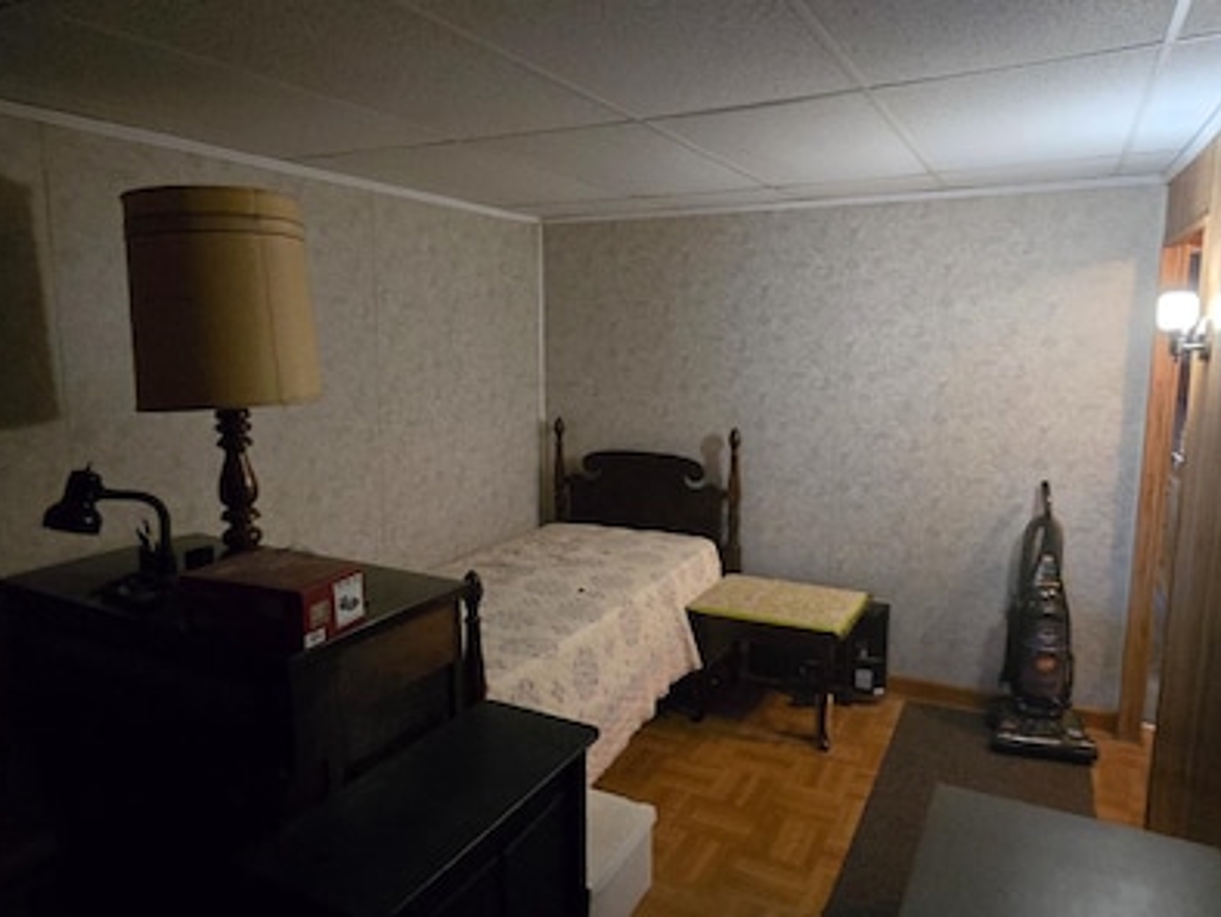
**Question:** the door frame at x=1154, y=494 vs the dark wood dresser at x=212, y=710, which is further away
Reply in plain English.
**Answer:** From the camera's viewpoint, the farther of the door frame at x=1154, y=494 and the dark wood dresser at x=212, y=710 is the door frame.

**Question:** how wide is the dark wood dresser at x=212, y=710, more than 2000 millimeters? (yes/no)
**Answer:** no

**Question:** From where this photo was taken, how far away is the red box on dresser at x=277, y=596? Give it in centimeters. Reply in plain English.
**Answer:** Looking through the camera, the red box on dresser at x=277, y=596 is about 188.6 centimeters away.

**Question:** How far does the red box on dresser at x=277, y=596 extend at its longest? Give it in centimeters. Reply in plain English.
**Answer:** The length of the red box on dresser at x=277, y=596 is about 36.3 centimeters.

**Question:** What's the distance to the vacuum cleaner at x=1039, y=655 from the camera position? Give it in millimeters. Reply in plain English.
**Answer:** The depth of the vacuum cleaner at x=1039, y=655 is 3679 millimeters.

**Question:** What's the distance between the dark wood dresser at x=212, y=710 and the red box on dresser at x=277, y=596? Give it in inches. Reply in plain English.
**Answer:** Measured in 3D, the distance from the dark wood dresser at x=212, y=710 to the red box on dresser at x=277, y=596 is 13.2 inches.

